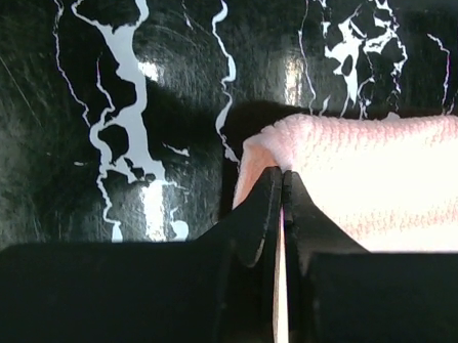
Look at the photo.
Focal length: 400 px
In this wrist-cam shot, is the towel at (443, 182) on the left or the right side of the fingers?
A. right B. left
A
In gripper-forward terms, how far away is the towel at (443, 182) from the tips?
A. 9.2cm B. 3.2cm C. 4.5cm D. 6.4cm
C
